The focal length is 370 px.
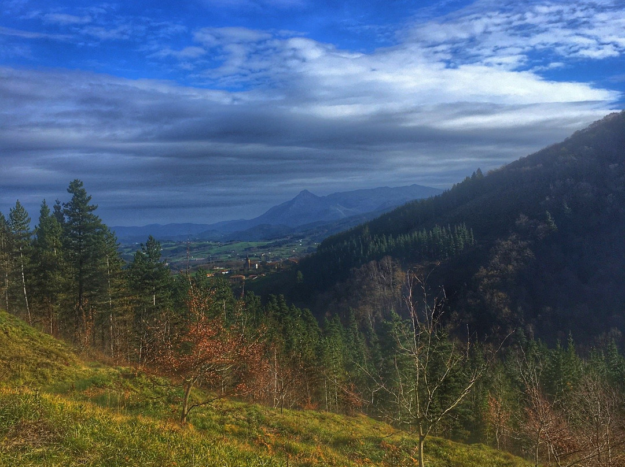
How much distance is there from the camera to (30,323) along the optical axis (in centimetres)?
3195

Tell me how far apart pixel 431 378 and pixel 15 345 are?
788 inches

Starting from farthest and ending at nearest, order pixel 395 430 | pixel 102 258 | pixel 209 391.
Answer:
pixel 102 258 → pixel 395 430 → pixel 209 391

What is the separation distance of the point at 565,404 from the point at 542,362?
24821 millimetres

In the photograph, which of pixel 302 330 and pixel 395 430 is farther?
pixel 302 330

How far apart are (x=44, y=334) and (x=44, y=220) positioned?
27.5m

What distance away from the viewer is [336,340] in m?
51.3

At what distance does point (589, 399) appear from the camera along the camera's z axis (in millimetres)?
17328

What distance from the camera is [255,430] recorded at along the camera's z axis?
16188mm

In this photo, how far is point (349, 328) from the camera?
71438 mm

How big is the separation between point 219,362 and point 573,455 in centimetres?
2031

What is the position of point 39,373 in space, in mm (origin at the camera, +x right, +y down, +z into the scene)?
(-12515, 6436, 16844)

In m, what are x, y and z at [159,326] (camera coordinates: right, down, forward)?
(-6.77, 4.11, 16.25)

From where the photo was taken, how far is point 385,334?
1953 inches

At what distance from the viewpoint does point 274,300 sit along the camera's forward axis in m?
56.6

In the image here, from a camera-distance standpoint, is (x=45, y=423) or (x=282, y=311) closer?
(x=45, y=423)

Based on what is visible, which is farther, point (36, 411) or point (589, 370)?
point (589, 370)

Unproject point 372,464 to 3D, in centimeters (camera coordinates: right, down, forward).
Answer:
(253, 965, 1534)

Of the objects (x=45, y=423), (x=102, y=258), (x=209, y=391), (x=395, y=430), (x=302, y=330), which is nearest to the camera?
(x=45, y=423)

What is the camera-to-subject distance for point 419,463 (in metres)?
10.4

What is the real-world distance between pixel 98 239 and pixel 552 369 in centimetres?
5222

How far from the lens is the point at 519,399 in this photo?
1683 inches

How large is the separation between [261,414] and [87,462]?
13.9m
